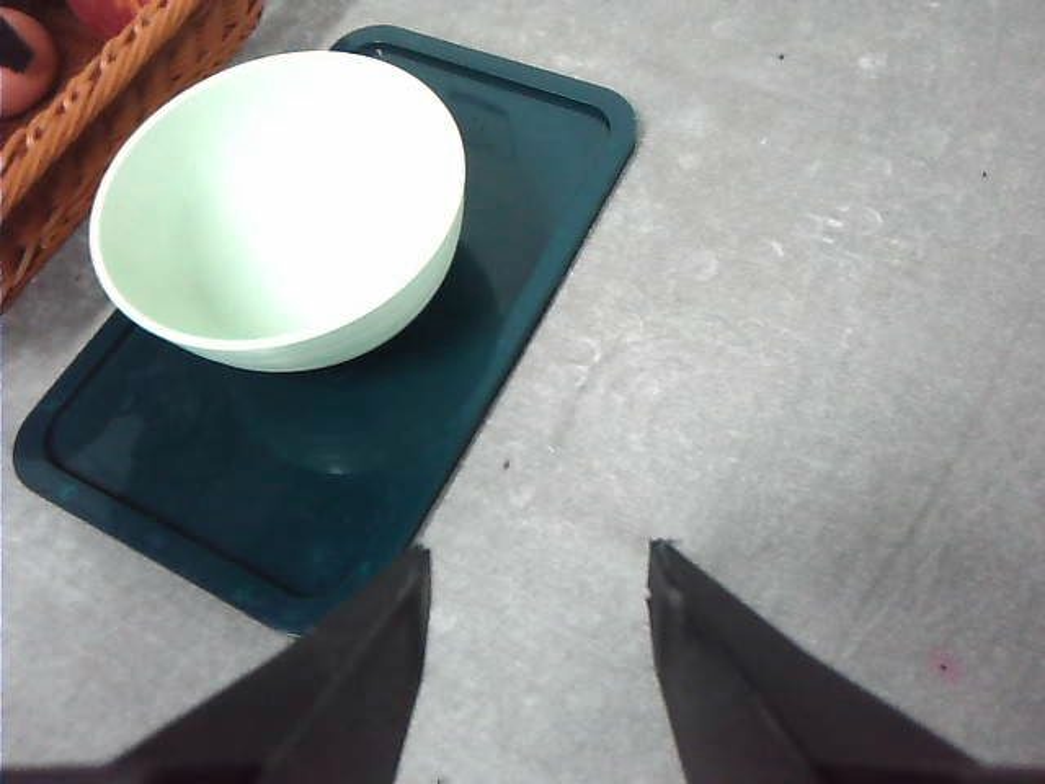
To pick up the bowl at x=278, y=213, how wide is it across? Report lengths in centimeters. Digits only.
13.3
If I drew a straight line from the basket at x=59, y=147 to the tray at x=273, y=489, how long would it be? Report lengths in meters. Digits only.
0.158
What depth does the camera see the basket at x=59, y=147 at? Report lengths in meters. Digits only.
0.288
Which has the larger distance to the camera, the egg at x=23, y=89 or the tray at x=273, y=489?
egg
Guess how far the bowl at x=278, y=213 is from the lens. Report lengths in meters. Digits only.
0.312
